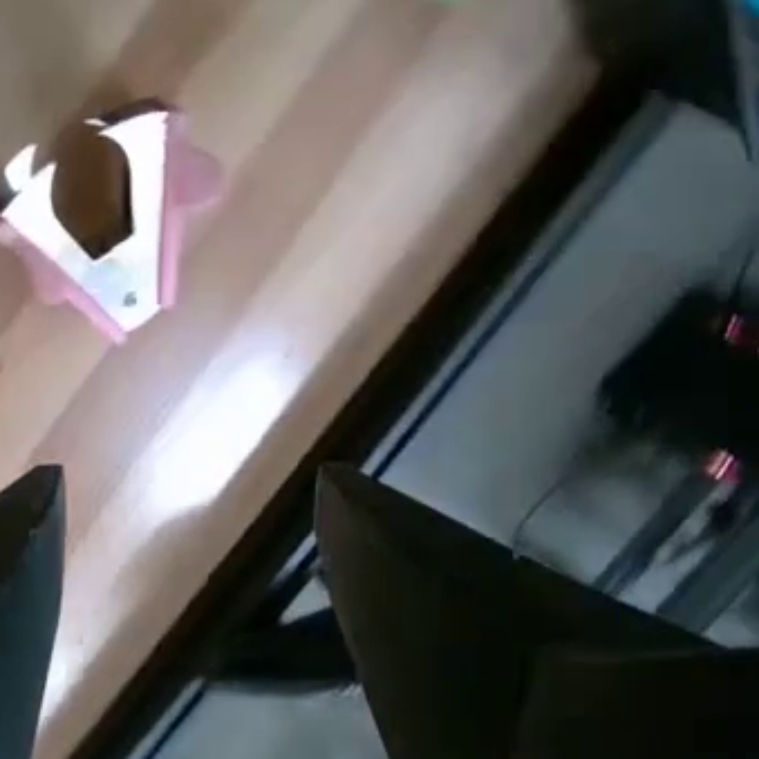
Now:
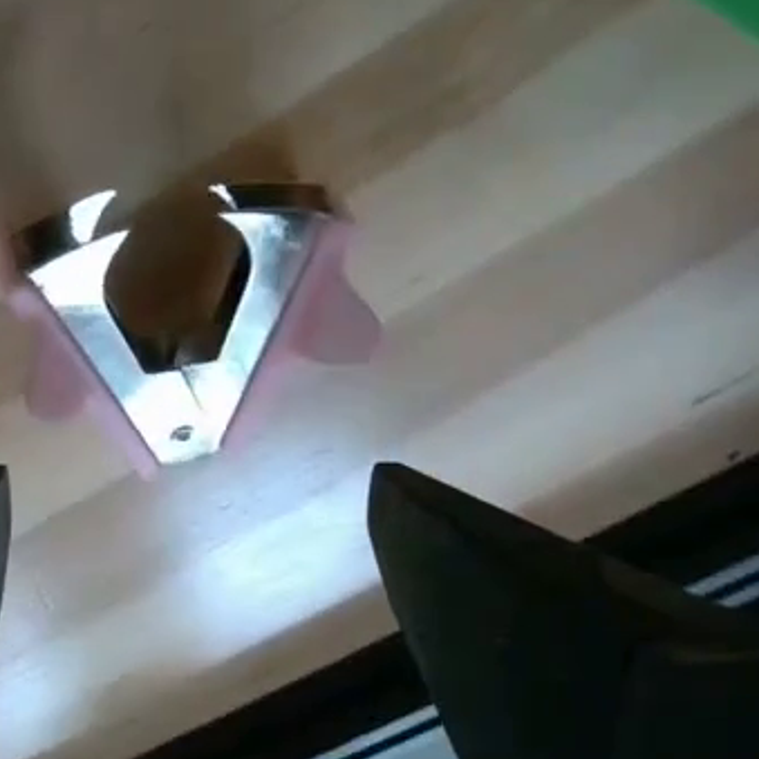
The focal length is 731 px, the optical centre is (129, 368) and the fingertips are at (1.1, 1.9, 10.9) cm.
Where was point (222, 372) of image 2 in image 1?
[140, 241]
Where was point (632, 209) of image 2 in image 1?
[350, 51]
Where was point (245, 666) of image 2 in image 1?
[234, 493]
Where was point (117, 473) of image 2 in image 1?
[101, 349]
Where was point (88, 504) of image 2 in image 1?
[88, 388]
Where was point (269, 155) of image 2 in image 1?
[115, 90]
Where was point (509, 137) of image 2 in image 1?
[256, 33]
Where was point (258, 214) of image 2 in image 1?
[124, 122]
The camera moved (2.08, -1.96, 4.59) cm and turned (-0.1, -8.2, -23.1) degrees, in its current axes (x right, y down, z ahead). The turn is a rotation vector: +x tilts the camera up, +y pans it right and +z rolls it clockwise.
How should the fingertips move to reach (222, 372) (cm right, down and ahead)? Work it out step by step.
In image 1: (140, 241)
Lens distortion: small
Corrected for the turn = (140, 241) rotated by (0.1, 8.2, 23.1) degrees = (293, 273)
Disparity in y = 273 - 372 = -99 px
Pixels from centre = 273 - 368 = -95 px
Depth = (focal length * move down - pixels from centre * move ahead) / disparity = (731 * (-1.96) - (-95) * 4.59) / (-99) = (-1432.76 - (-436.05)) / (-99) = -996.71 / (-99) = 10.1 cm
Right of the camera = (x - centre x) * depth / focal length = (222 - 129) * 10.1 / 731 = 1.3 cm
Down from the camera = (y - centre y) * depth / focal length = (372 - 368) * 10.1 / 731 = 0.1 cm
Offset = (right, down, depth) - fingertips = (1.3, 0.1, 10.1) - (1.1, 1.9, 10.9) = (0.2, -1.8, -0.8) cm
Would the fingertips close on that exact spot? no
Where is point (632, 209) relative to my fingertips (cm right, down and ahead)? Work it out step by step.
In image 1: (350, 51)
Lens distortion: small
Corrected for the turn = (350, 51) rotated by (0.1, 8.2, 23.1) degrees = (585, 169)
Disparity in x = 585 - 632 = -47 px
Pixels from centre = 585 - 129 = 456 px
Depth = (focal length * move right - pixels from centre * move ahead) / disparity = (731 * 2.08 - 456 * 4.59) / (-47) = (1520.48 - 2093.04) / (-47) = -572.56 / (-47) = 12.2 cm
Right of the camera = (x - centre x) * depth / focal length = (632 - 129) * 12.2 / 731 = 8.4 cm
Down from the camera = (y - centre y) * depth / focal length = (209 - 368) * 12.2 / 731 = -2.7 cm
Offset = (right, down, depth) - fingertips = (8.4, -2.7, 12.2) - (1.1, 1.9, 10.9) = (7.3, -4.6, 1.3) cm
Would the fingertips close on that exact spot? no
